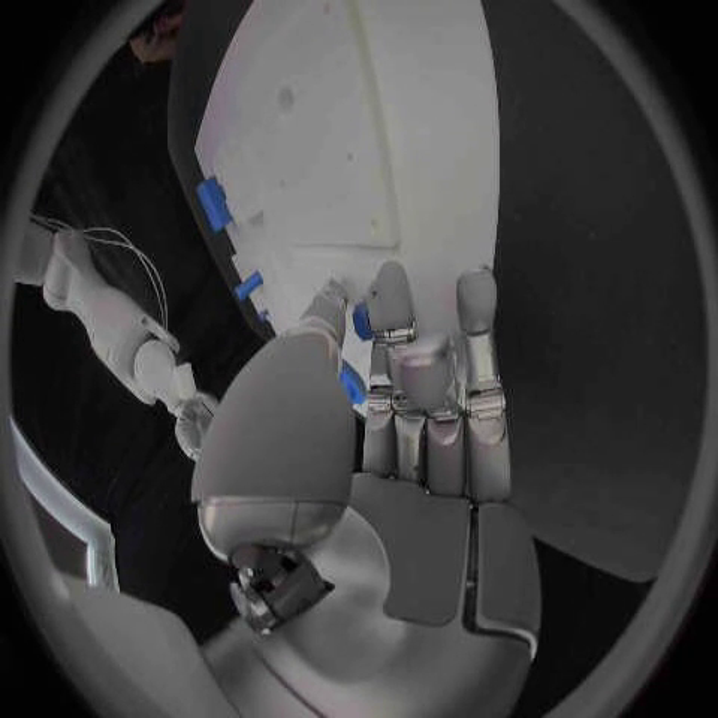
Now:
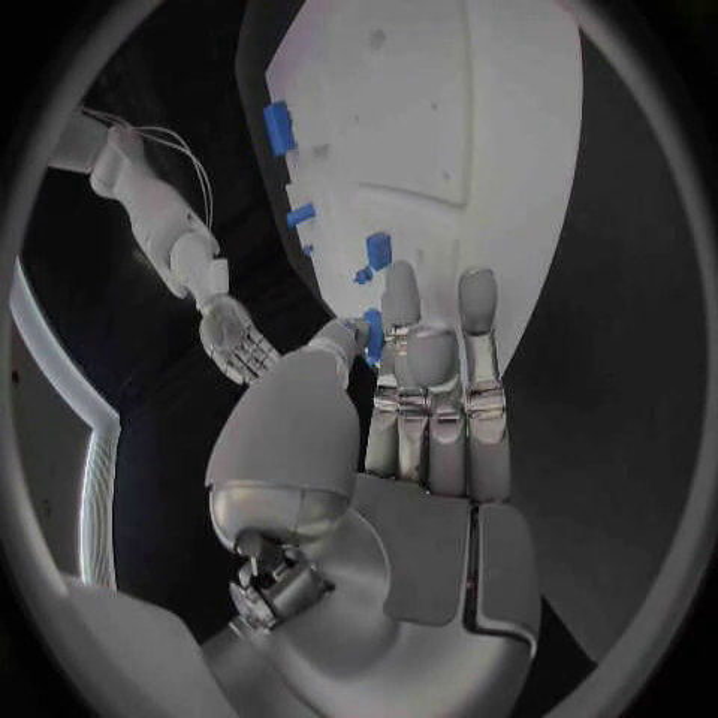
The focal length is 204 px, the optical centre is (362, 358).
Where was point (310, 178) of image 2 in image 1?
[252, 247]
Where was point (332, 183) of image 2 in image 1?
[273, 248]
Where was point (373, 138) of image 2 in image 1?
[300, 200]
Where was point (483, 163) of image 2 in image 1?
[407, 197]
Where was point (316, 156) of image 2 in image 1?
[253, 226]
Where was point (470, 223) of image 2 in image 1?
[406, 258]
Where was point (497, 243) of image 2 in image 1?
[435, 268]
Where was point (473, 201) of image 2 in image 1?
[404, 236]
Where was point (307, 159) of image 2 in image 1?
[245, 231]
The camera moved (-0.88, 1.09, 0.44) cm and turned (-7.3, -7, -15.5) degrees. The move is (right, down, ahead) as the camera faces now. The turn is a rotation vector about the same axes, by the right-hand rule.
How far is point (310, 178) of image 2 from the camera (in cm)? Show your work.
In image 1: (252, 247)
Lens distortion: too large to triangulate
Depth by eye ≈ 22.2 cm
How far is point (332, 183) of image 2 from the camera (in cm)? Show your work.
In image 1: (273, 248)
Lens distortion: too large to triangulate
Depth by eye ≈ 18.3 cm
